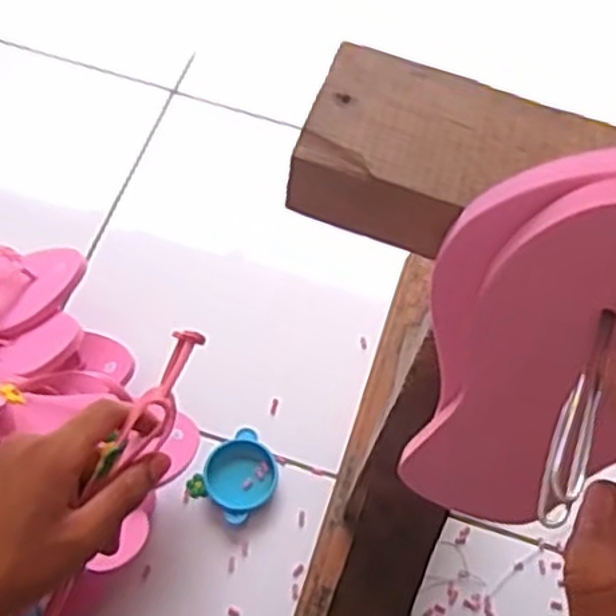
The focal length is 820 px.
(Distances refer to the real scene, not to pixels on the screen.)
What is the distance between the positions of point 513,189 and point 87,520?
266mm

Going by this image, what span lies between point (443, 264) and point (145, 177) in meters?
0.73

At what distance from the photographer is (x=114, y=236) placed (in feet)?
3.03

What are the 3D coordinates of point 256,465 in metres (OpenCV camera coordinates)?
(-0.051, 0.155, 0.806)

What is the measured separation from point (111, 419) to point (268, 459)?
1.262 ft

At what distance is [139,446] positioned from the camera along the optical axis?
0.43 m

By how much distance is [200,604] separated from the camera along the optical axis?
75.0cm

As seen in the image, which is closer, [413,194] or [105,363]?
[413,194]

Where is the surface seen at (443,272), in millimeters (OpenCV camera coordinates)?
(49, -13, 294)

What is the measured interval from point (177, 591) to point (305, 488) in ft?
0.50

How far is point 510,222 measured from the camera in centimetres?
26.2

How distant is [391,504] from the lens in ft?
1.84

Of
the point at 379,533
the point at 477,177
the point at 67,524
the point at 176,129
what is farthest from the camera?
the point at 176,129

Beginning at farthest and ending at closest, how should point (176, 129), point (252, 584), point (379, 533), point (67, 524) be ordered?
point (176, 129) > point (252, 584) > point (379, 533) > point (67, 524)

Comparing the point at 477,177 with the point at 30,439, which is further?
the point at 30,439

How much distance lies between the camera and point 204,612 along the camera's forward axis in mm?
747

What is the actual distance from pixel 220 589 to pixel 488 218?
584mm

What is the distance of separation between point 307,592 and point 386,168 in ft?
1.67

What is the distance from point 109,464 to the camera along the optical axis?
0.42m

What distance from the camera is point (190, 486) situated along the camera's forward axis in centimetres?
79.4

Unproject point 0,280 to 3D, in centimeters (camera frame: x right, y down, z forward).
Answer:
(-28.5, -2.5, 76.9)

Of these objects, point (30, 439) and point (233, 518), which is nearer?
point (30, 439)

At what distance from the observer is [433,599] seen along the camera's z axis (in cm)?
74.5
